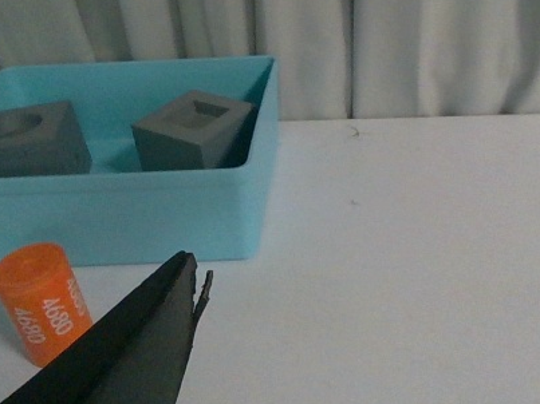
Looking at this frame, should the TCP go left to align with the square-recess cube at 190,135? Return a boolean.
true
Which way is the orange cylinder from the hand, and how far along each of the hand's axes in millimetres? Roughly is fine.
left 215 mm, down 189 mm, forward 176 mm
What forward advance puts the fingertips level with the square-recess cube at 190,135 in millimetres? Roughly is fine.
355 mm
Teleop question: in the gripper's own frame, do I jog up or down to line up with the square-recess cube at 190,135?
down
